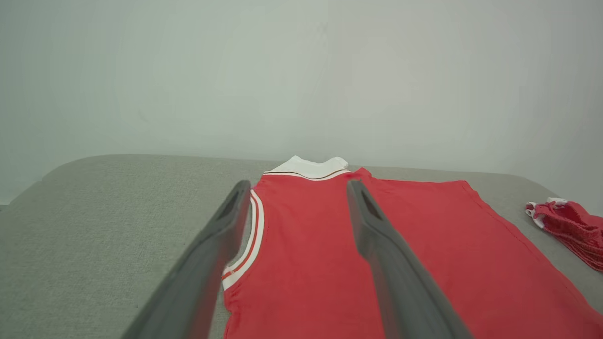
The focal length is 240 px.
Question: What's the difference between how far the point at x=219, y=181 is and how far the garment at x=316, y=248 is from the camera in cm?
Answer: about 9.6 cm

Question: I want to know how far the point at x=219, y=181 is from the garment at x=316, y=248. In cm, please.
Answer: about 18.9 cm

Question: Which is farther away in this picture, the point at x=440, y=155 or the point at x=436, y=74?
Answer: the point at x=440, y=155

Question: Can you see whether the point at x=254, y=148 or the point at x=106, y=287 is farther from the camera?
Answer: the point at x=254, y=148

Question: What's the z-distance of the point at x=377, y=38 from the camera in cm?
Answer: about 52.3 cm

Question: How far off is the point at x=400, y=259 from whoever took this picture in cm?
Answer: about 7.2 cm

